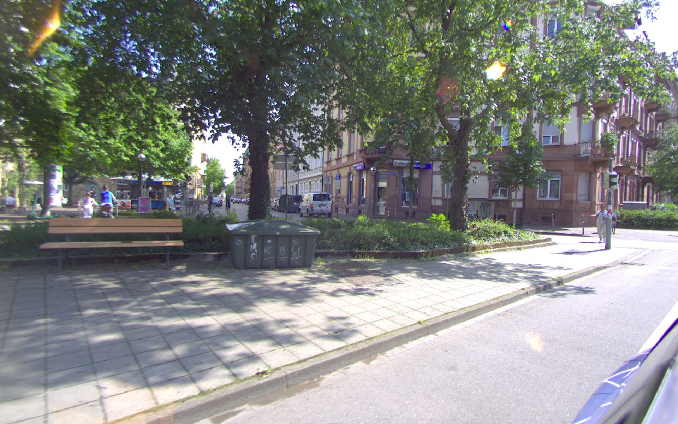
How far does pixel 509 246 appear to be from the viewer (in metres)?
11.2

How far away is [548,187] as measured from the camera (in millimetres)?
25069

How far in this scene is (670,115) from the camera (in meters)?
39.3

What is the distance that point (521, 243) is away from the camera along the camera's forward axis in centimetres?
1181

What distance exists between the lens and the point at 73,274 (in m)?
5.67

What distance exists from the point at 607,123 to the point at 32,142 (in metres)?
32.9

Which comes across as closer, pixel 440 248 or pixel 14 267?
pixel 14 267

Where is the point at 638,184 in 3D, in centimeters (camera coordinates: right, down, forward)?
(2829, -211, 3255)

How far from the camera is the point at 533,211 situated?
986 inches

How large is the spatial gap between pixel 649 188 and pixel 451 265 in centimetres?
4164

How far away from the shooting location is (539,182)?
24.9 m

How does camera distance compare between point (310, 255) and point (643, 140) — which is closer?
point (310, 255)

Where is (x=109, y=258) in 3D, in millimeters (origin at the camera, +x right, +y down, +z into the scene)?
(-4112, 877, 6397)

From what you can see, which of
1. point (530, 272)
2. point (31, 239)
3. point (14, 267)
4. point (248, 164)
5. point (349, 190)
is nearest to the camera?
point (14, 267)

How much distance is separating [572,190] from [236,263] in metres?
25.4

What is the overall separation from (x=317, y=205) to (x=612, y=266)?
63.7 ft

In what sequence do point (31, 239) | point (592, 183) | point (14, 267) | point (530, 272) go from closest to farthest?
1. point (14, 267)
2. point (31, 239)
3. point (530, 272)
4. point (592, 183)

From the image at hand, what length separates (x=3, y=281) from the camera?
506 cm

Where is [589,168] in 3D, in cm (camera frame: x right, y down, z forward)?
(1762, -262, 2418)

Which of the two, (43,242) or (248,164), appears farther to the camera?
(248,164)

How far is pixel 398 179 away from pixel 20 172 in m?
27.2

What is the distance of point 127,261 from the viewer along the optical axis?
21.2 feet

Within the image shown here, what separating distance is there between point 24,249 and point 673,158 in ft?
148
